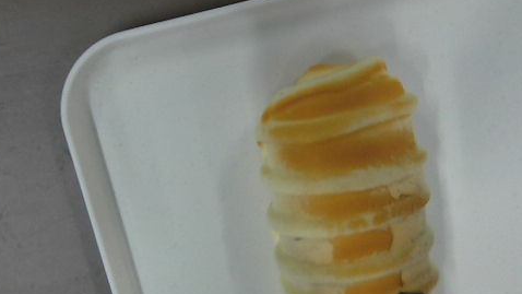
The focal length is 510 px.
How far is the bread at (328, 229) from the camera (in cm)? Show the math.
Real size ≈ 6.1 cm
Opposite edges: (273, 235), (426, 219)
Apparent size = √((426 - 273)² + (235 - 219)²) = 154 px
Depth = focal length × real size / apparent size = 510 × 6.1 / 154 = 20.2 cm
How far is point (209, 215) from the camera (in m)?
0.234
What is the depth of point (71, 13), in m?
0.219
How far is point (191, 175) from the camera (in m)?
0.231
